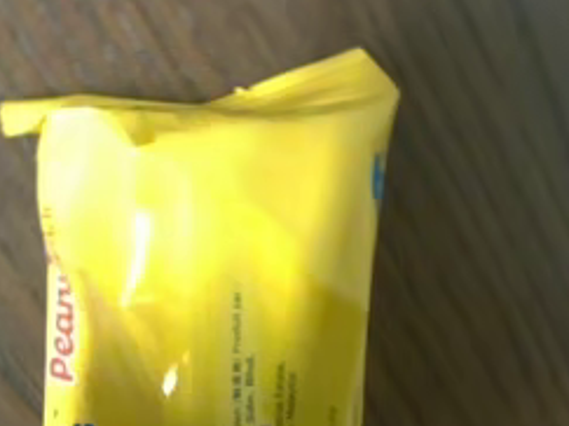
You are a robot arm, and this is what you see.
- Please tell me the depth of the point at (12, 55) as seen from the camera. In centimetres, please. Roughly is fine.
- 12 centimetres.
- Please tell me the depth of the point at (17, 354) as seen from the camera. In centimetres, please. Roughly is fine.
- 13 centimetres.
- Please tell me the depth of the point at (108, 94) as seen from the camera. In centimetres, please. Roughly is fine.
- 13 centimetres.
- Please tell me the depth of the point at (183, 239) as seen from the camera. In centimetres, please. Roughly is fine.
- 10 centimetres.
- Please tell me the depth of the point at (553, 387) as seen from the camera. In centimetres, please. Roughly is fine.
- 17 centimetres.
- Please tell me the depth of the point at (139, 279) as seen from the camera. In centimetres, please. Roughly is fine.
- 10 centimetres.
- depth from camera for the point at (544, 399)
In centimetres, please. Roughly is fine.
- 17 centimetres.
